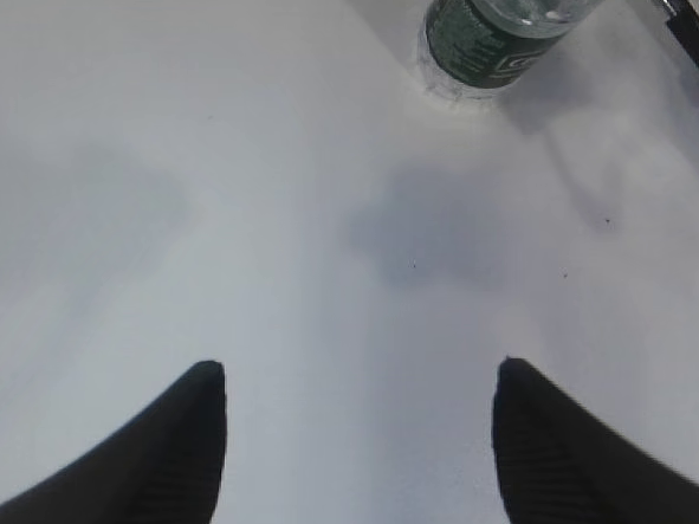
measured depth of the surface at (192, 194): 29.6 cm
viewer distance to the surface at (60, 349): 28.1 cm
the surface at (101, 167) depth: 29.1 cm
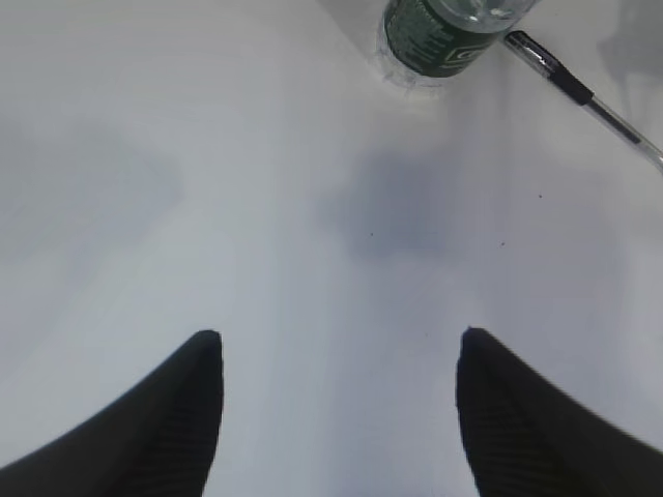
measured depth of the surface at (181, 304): 28.5 cm
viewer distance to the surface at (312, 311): 29.7 cm
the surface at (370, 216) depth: 30.8 cm
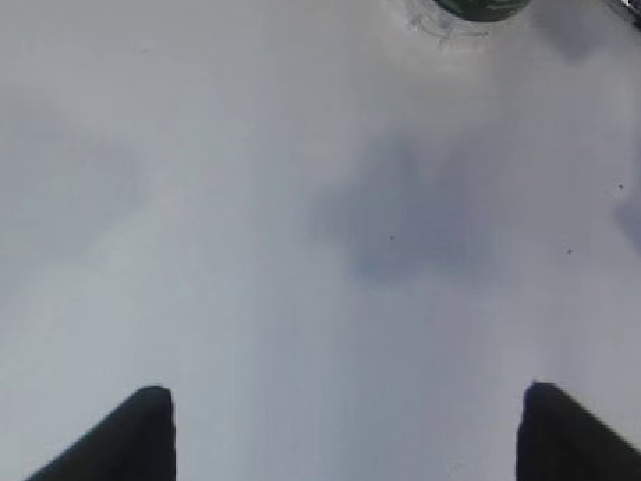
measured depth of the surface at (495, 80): 31.7 cm
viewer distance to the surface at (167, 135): 29.3 cm
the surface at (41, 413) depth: 27.7 cm
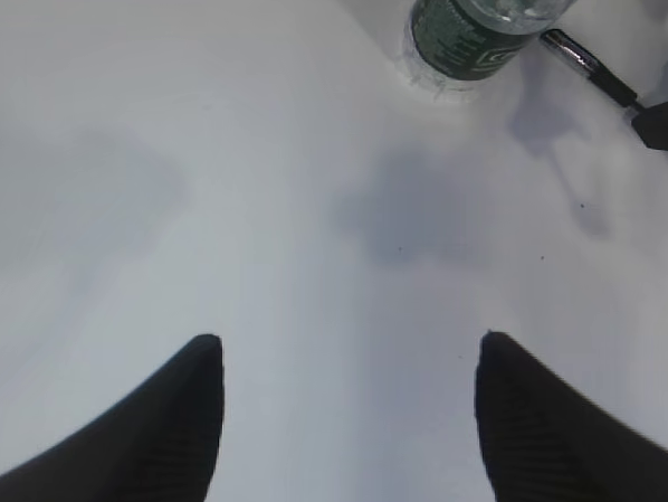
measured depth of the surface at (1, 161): 28.5 cm
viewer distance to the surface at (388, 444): 30.0 cm
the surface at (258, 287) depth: 29.7 cm
